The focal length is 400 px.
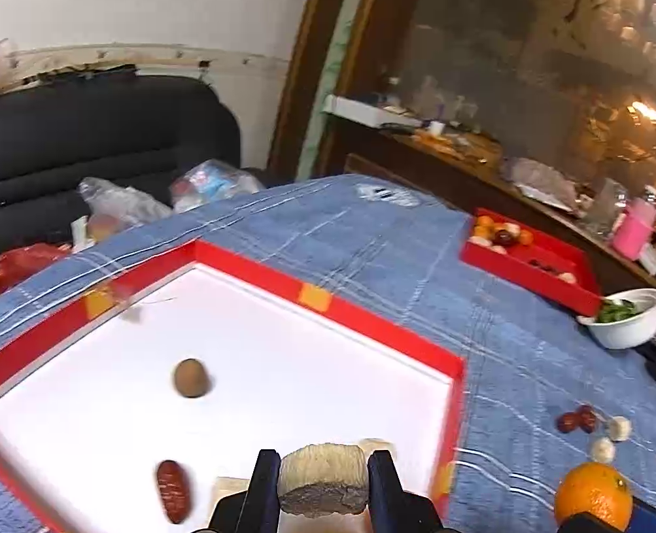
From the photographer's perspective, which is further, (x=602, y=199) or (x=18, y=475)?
(x=602, y=199)

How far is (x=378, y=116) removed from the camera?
1.116 meters

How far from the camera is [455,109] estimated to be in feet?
3.936

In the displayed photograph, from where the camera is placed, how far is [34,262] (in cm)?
63.8

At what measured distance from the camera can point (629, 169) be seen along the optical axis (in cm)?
84.1

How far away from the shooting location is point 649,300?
0.477 m

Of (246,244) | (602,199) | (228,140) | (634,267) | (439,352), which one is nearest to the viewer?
(439,352)

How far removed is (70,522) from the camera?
0.433ft

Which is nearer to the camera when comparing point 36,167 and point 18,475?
point 18,475

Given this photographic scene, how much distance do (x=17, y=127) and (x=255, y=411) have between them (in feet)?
3.500

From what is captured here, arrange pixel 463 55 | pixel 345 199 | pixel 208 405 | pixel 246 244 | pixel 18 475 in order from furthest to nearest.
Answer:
pixel 463 55 > pixel 345 199 > pixel 246 244 > pixel 208 405 > pixel 18 475

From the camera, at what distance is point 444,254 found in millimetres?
586

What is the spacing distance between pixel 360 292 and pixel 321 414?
18.1cm

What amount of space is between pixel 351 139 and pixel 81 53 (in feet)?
3.075

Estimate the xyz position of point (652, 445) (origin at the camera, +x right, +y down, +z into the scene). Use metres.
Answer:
(0.384, 0.176, 0.322)

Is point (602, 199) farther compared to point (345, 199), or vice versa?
point (602, 199)

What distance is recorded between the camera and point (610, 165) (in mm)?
881

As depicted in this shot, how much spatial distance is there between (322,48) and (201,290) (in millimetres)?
1354

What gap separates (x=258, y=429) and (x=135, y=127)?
1141 mm

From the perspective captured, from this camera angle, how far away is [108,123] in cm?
100.7

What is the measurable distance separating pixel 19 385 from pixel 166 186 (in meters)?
1.041

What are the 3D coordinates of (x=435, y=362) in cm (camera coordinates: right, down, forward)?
(8.9, 7.6, 31.4)

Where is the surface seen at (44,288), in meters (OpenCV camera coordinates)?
(-0.228, 0.005, 0.268)
